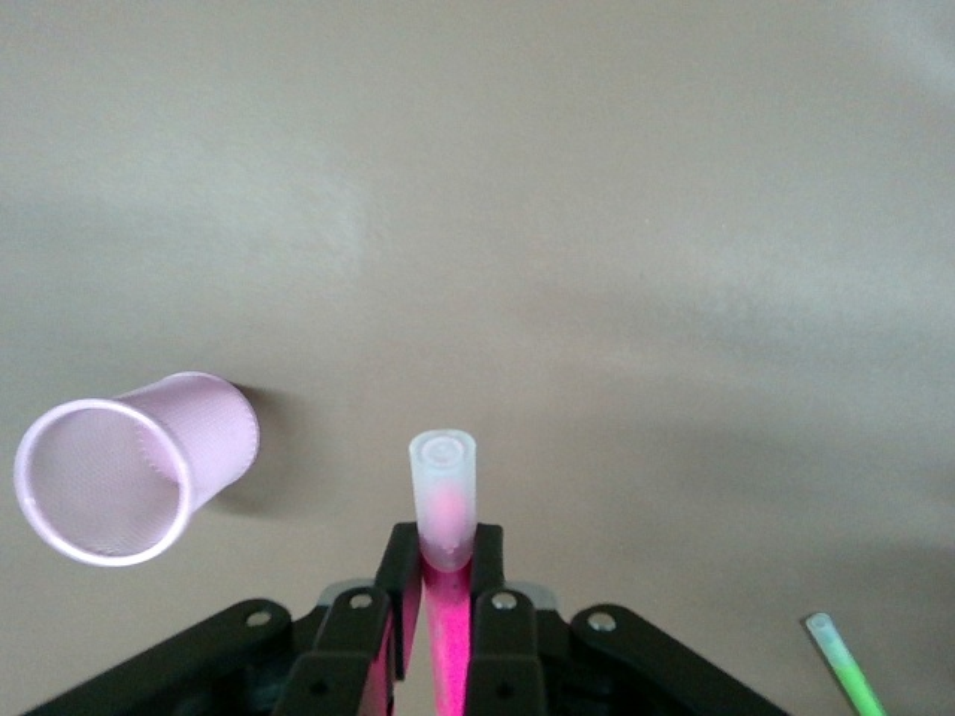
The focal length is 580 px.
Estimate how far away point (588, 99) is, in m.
0.346
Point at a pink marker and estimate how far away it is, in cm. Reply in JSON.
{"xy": [442, 454], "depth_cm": 14.1}
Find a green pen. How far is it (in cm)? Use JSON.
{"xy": [821, 625], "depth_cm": 39.7}
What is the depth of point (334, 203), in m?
0.359
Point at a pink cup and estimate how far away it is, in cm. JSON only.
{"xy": [114, 473], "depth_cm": 35.5}
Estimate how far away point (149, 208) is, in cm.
36.2
